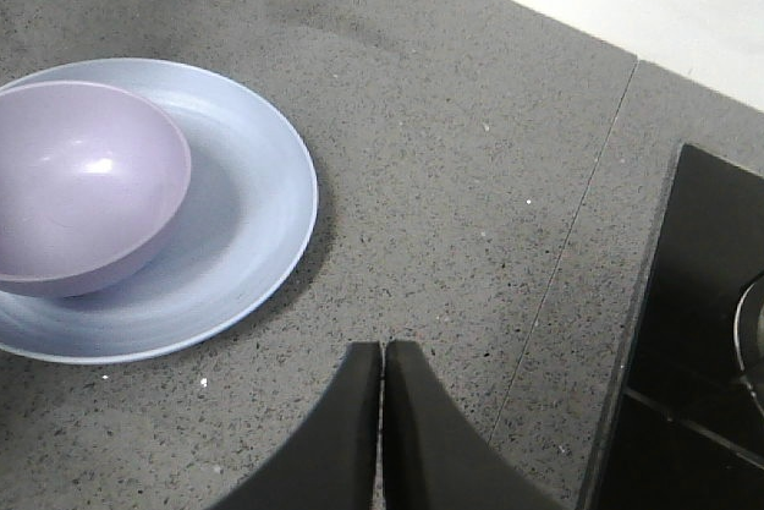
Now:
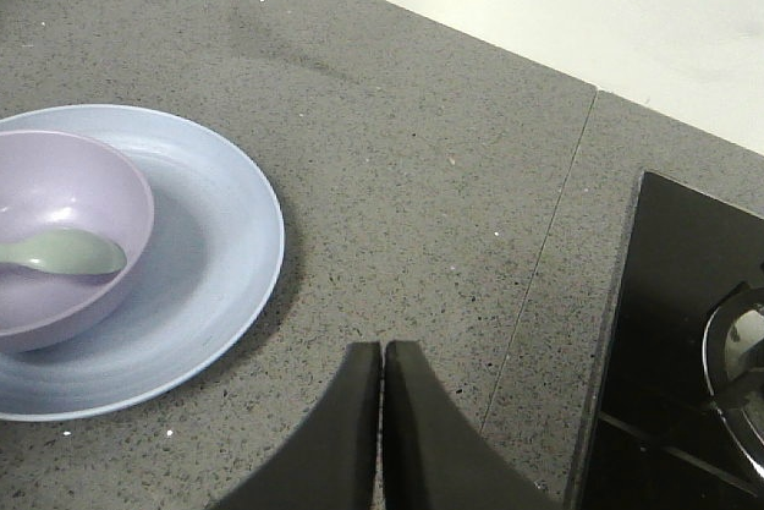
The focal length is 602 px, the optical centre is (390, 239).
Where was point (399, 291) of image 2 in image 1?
[429, 255]
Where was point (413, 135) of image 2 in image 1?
[448, 99]
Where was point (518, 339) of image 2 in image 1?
[548, 306]
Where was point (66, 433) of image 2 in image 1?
[105, 377]
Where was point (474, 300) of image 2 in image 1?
[504, 266]
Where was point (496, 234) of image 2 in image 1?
[529, 202]
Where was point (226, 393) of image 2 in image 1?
[259, 345]
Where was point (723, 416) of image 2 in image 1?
[752, 391]
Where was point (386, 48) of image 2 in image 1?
[423, 10]
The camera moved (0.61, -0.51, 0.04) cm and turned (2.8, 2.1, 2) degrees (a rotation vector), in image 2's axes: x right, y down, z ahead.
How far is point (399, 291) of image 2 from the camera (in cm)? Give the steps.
Same point in image 1: (429, 255)
Lens distortion: small
With the camera's turn undone = (429, 255) rotated by (-2.8, -2.1, -2) degrees = (408, 283)
Parallax in x = 408 - 399 = 9 px, too small to triangulate
Estimated depth ≈ 38.9 cm
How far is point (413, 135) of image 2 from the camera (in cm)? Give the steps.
Same point in image 1: (448, 99)
Lens distortion: small
With the camera's turn undone = (448, 99) rotated by (-2.8, -2.1, -2) degrees = (421, 128)
Parallax in x = 421 - 413 = 8 px, too small to triangulate
Estimated depth ≈ 49.8 cm
